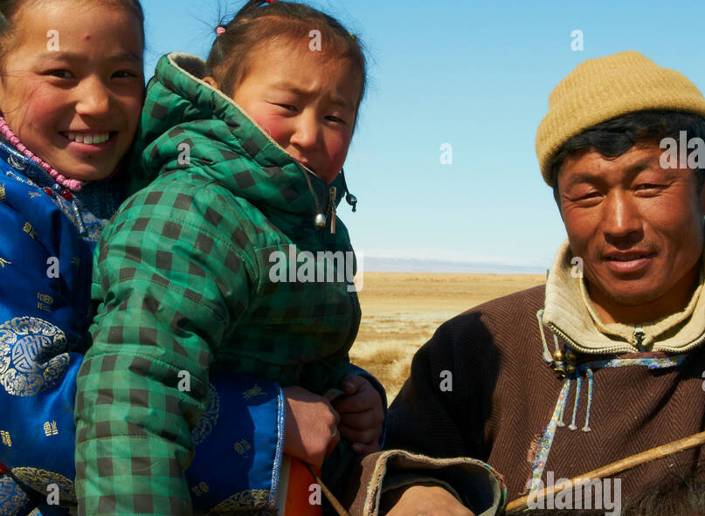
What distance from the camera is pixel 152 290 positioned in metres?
2.03

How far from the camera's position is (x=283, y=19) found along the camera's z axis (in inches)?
105

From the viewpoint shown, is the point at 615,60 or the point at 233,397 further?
the point at 615,60

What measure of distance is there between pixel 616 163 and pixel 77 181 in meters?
1.75

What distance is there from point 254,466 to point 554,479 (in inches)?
46.8

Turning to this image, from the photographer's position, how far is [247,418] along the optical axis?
87.6 inches

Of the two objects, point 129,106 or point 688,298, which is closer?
point 129,106

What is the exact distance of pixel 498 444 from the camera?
10.5 ft

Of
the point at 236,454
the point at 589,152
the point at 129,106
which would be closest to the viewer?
the point at 236,454

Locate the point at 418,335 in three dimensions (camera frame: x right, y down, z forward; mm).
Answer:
(2031, 2431, 27263)

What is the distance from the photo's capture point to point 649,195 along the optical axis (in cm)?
296

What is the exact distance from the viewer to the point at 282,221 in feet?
8.06

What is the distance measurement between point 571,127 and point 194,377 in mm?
1704

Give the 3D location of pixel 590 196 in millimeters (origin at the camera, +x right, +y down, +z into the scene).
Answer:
(820, -212, 3082)

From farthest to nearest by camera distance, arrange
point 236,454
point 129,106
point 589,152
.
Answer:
point 589,152
point 129,106
point 236,454

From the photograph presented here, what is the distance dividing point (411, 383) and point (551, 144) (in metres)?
1.06

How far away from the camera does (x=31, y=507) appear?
2.25 m

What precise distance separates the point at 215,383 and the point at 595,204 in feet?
5.01

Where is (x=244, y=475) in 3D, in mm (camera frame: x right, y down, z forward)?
(-275, 553, 2187)

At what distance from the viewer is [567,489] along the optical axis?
2.37 meters

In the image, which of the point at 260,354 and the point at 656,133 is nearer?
the point at 260,354

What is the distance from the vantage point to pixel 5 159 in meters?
2.49

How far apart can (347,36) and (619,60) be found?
1.09 metres
